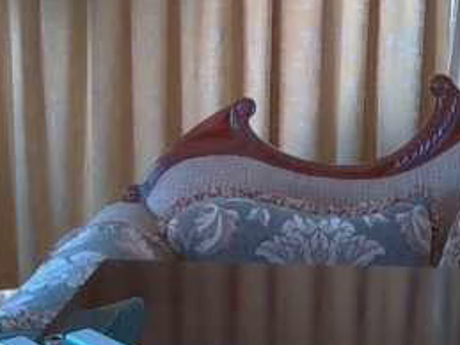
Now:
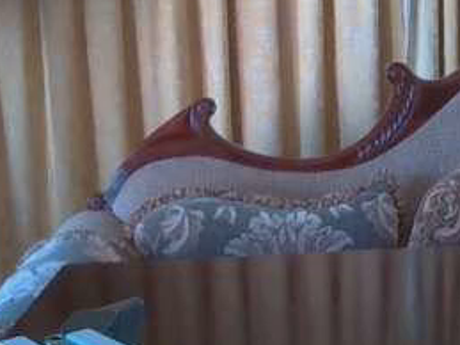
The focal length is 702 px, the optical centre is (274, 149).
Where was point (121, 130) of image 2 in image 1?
[160, 124]
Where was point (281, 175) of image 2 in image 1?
[316, 180]
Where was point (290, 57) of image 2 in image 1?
[332, 62]
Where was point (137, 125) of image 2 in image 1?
[176, 120]
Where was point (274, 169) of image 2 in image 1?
[309, 174]
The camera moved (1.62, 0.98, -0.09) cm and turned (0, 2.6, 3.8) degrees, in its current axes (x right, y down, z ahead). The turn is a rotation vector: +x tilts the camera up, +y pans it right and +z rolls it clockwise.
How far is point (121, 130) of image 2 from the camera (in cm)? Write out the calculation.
Same point in image 1: (160, 124)
Lens distortion: small
Without the rotation = (160, 124) rotated by (0, -2.6, -3.8) degrees = (126, 133)
Disparity in x = 126 - 121 = 5 px, too small to triangulate
Estimated depth ≈ 254.4 cm
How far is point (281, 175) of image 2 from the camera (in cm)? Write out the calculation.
Same point in image 1: (316, 180)
Lens distortion: small
Without the rotation = (316, 180) rotated by (0, -2.6, -3.8) degrees = (286, 178)
Disparity in x = 286 - 281 = 5 px, too small to triangulate
Estimated depth ≈ 197.4 cm
